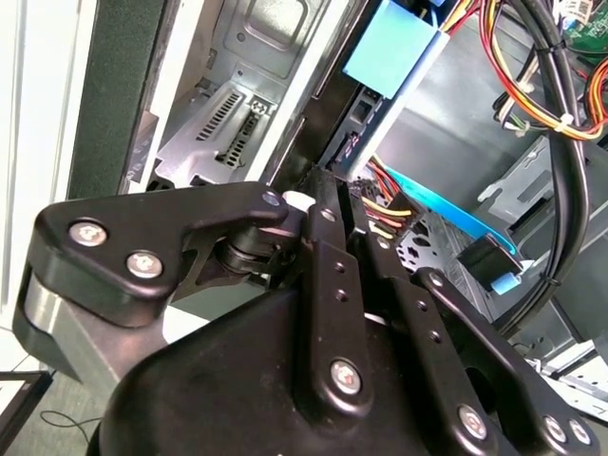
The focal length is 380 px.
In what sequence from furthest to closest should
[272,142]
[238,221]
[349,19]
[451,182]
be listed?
1. [451,182]
2. [272,142]
3. [349,19]
4. [238,221]

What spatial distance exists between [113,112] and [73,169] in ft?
0.102

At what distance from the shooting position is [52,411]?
2.349m

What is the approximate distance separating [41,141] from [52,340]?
0.337 meters

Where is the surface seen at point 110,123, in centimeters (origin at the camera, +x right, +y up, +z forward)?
(-6.7, 3.5, 13.0)

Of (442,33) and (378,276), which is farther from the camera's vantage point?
(442,33)

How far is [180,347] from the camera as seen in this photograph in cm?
6.5

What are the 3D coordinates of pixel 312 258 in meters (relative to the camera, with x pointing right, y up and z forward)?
(0.002, -0.008, 0.094)

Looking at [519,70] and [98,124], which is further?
[519,70]

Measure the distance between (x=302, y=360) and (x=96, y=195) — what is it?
12.0cm

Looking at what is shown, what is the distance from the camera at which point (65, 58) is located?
29.4 cm

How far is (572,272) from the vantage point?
22.5 cm

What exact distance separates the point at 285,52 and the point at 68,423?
290.1 centimetres

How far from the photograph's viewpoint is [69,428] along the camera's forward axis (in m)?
2.284

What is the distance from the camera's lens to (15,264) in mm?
427

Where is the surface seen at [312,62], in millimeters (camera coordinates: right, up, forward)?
(3, 58, 132)

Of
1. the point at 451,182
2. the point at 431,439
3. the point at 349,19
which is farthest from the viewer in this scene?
the point at 451,182

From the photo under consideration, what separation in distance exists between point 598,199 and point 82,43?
14.61 inches

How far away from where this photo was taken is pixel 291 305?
0.085 metres

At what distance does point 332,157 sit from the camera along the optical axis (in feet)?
0.506

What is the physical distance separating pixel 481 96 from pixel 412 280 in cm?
22.7

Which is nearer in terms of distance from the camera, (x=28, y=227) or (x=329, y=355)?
(x=329, y=355)

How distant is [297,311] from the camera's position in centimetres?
8.4
